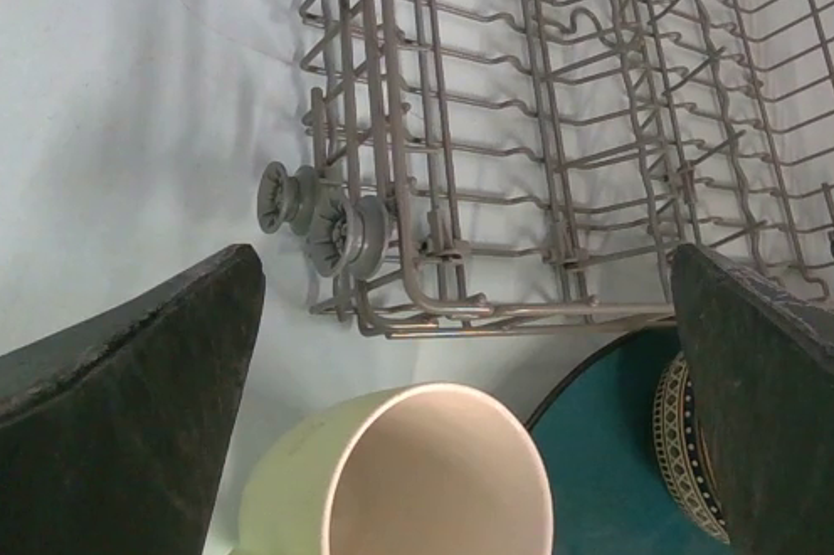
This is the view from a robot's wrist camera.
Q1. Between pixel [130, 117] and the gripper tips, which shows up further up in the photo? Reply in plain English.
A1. Pixel [130, 117] is further up in the photo.

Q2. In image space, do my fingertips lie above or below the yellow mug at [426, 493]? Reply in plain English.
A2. In the image, the fingertips are above the yellow mug at [426, 493].

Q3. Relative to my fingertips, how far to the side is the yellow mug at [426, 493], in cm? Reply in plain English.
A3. I need to move sideways to line up with the yellow mug at [426, 493], and the move is 1.4 centimeters left.

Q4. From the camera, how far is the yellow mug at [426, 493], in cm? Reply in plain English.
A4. Seen from the camera, the yellow mug at [426, 493] lies at a depth of 27.2 centimeters.

